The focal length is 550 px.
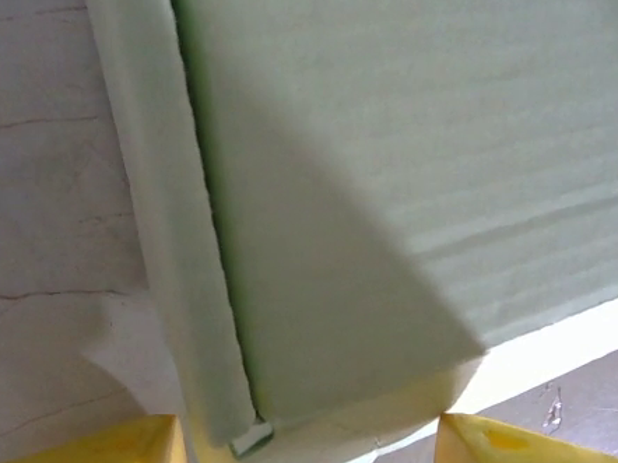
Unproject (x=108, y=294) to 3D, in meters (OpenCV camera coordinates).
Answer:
(-0.031, 0.010, 0.085)

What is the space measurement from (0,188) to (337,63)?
5.0 cm

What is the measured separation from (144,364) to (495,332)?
5.5 cm

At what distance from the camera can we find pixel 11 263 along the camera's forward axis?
0.08 meters

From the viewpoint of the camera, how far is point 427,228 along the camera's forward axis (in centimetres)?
6.8

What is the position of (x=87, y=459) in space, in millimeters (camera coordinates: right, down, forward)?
(-30, 31, 73)

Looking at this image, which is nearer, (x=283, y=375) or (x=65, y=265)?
(x=283, y=375)

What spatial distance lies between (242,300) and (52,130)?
4.1 cm

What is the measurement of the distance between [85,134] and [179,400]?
46 mm

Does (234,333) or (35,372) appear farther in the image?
(35,372)

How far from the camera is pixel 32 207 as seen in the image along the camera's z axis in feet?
0.26

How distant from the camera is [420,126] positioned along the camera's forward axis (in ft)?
0.23

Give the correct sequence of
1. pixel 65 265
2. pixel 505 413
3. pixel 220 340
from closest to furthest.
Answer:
pixel 220 340, pixel 65 265, pixel 505 413

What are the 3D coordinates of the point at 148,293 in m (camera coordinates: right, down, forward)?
(-0.026, 0.010, 0.088)

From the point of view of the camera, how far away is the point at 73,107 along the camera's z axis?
3.13 inches

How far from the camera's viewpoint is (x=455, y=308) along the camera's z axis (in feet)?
0.23

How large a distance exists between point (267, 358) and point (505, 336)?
32mm

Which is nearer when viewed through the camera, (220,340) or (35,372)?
(220,340)

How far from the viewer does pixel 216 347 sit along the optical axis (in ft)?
0.20

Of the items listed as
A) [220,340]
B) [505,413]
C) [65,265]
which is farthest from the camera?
[505,413]

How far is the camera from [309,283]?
63 millimetres

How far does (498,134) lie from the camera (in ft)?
0.24
